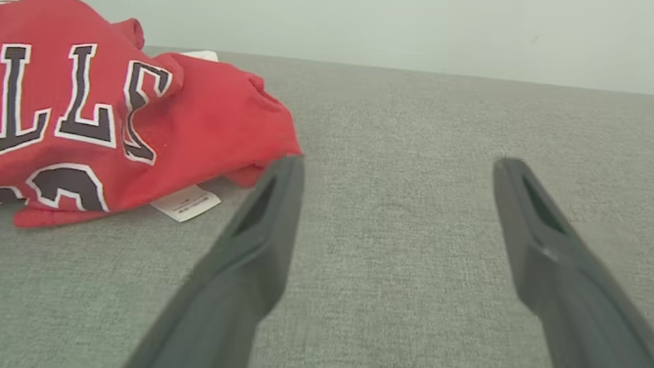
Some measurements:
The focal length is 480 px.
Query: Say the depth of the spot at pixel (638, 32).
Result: 60.4 centimeters
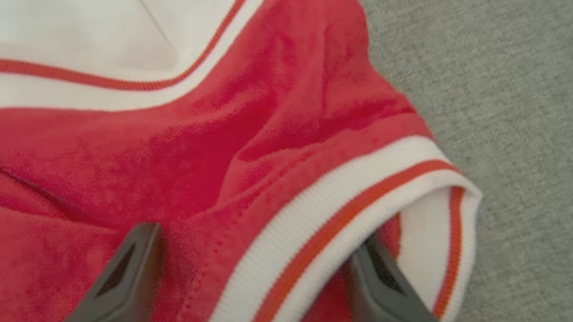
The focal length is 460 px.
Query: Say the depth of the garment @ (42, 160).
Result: 11.5 centimeters
